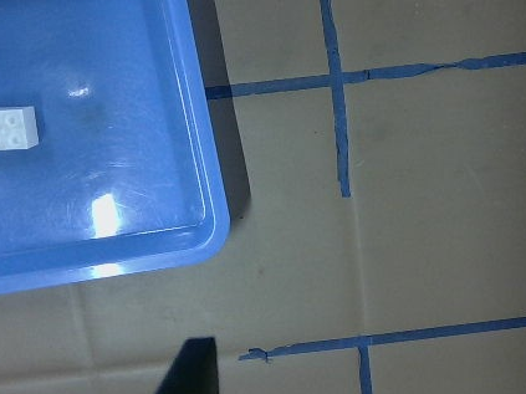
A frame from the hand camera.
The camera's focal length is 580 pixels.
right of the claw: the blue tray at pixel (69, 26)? No
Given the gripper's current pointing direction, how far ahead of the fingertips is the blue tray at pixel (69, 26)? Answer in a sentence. Ignoring sideways offset, the blue tray at pixel (69, 26) is ahead of the fingertips along the gripper's pointing direction by 31 cm.
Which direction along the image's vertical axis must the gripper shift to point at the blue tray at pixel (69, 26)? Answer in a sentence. To point right at the blue tray at pixel (69, 26), the image-frame shift for the gripper is up.
